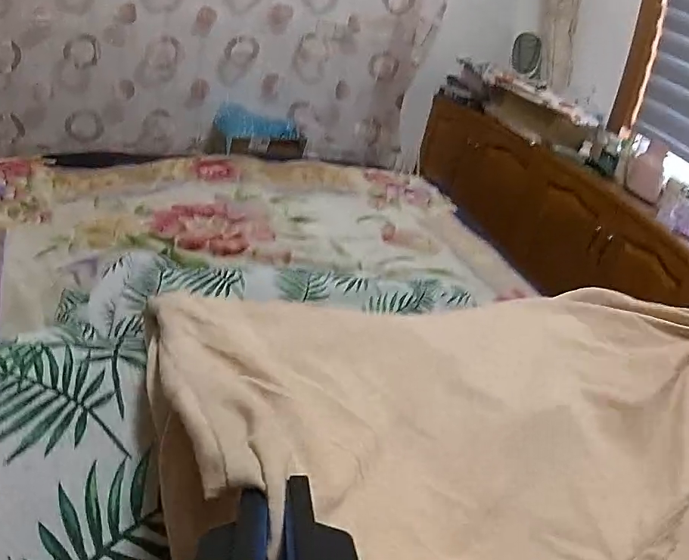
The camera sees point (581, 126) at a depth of 1.64 m.
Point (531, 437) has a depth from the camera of 0.24 m.
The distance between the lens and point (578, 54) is 1.81 m.
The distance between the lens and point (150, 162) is 1.17 m.
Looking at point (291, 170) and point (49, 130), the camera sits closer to point (291, 170).
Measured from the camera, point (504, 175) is 1.83 m away.
